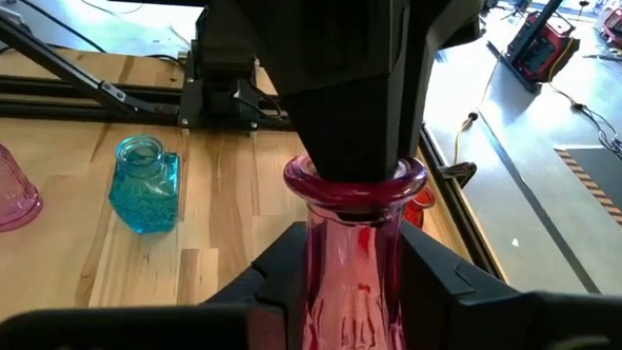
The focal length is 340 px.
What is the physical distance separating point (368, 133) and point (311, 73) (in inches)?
0.77

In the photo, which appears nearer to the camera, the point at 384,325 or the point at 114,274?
the point at 384,325

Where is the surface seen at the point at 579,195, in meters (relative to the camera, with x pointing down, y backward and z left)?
(0.126, -2.051, -1.645)

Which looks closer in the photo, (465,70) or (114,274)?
(114,274)

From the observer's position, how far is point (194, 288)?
0.396 meters

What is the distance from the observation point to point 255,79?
618mm

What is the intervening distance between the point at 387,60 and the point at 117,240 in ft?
1.432

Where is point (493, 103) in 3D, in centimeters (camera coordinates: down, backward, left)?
(-54.0, -256.5, -138.2)

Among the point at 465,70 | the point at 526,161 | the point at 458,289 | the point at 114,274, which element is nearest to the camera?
the point at 458,289

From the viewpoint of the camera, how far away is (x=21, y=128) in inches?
19.32

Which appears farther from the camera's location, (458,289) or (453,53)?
(453,53)

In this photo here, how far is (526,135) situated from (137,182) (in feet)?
8.734

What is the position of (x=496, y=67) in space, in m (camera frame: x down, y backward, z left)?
(-0.944, -2.982, -1.636)

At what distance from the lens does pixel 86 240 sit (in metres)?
0.405

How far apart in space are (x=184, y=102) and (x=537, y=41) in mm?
3231

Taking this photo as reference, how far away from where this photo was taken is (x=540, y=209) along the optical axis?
6.244 ft

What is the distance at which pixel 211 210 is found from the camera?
18.43 inches

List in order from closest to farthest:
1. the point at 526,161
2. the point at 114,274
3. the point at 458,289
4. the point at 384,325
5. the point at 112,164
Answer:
the point at 458,289, the point at 384,325, the point at 114,274, the point at 112,164, the point at 526,161

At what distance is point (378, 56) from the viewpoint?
0.073 m

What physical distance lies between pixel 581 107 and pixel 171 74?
3.360 m

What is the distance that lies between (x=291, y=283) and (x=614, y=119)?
12.189ft

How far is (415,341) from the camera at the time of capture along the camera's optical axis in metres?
0.077

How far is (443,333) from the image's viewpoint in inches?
2.47
